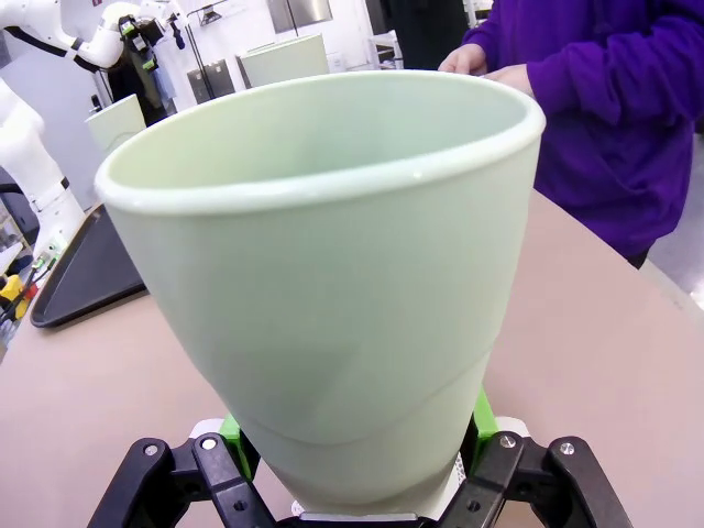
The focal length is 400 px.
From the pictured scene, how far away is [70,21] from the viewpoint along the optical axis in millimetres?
2660

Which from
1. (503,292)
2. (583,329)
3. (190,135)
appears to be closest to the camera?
(503,292)

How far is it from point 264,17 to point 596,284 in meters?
4.219

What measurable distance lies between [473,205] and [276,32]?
431.0 centimetres

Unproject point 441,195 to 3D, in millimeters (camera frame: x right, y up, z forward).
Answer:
(11, 10, 50)

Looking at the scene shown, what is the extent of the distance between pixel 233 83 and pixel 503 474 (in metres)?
4.266

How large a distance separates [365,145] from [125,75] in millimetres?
4193

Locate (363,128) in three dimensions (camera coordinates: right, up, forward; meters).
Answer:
(0.002, 0.042, 0.109)

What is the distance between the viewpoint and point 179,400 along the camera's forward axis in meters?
0.231

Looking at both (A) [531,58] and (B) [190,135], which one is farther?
(A) [531,58]

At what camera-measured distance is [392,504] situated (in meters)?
0.108

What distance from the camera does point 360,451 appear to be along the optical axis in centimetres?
8.2

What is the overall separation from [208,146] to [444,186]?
0.074 metres

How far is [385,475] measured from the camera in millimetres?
93

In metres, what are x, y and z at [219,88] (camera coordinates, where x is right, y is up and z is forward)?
(-1.407, 1.892, 3.595)

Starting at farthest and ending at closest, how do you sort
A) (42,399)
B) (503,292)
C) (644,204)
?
(644,204) > (42,399) > (503,292)

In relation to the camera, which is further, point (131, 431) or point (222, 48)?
point (222, 48)

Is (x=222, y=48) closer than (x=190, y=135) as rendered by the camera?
No

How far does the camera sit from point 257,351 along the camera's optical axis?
0.200 ft

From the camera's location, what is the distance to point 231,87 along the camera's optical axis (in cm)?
363.7

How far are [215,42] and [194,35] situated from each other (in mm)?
230

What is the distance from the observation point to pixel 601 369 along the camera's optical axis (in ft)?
0.589

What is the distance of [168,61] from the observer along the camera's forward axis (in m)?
3.215
